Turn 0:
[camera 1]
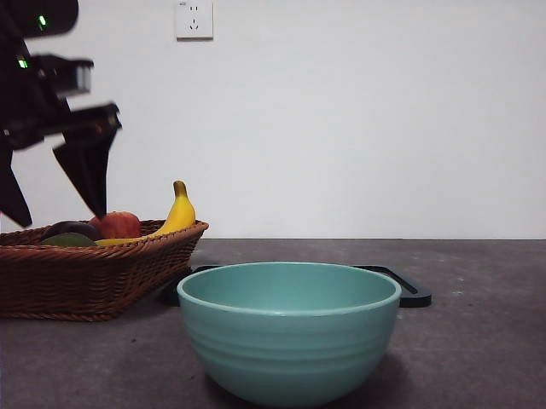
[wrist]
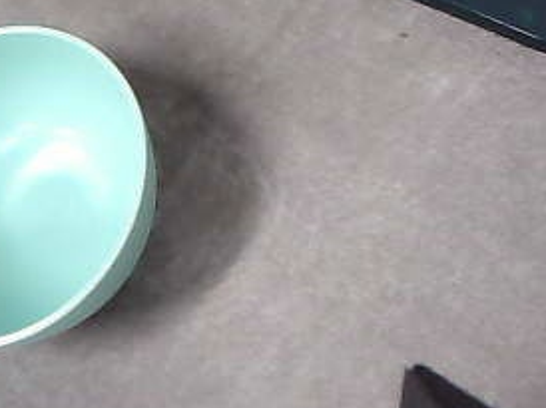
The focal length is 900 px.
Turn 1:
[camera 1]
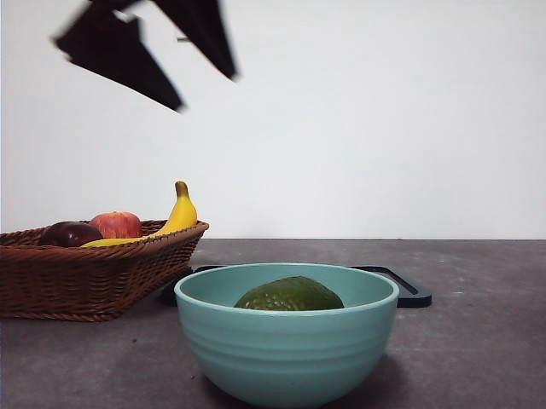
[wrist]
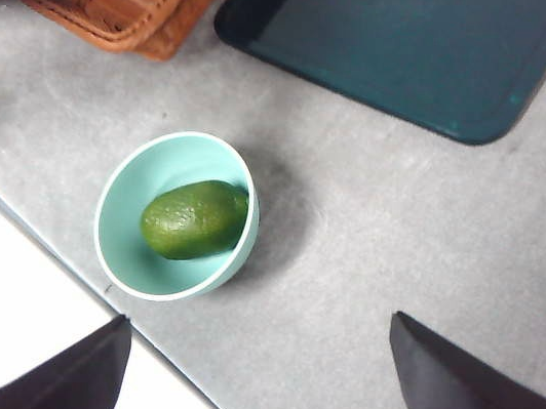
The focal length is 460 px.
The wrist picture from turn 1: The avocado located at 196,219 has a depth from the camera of 306 millimetres.
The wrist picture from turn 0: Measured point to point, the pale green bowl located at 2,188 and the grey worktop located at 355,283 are 148 millimetres apart.
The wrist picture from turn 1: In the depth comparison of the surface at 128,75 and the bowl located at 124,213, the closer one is the bowl located at 124,213.
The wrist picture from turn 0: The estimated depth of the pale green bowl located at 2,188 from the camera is 358 millimetres.
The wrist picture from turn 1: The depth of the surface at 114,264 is 310 millimetres.
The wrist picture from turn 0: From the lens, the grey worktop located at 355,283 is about 323 millimetres away.
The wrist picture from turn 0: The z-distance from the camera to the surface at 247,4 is 367 millimetres.
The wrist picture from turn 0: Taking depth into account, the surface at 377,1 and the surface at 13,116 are 151 millimetres apart.
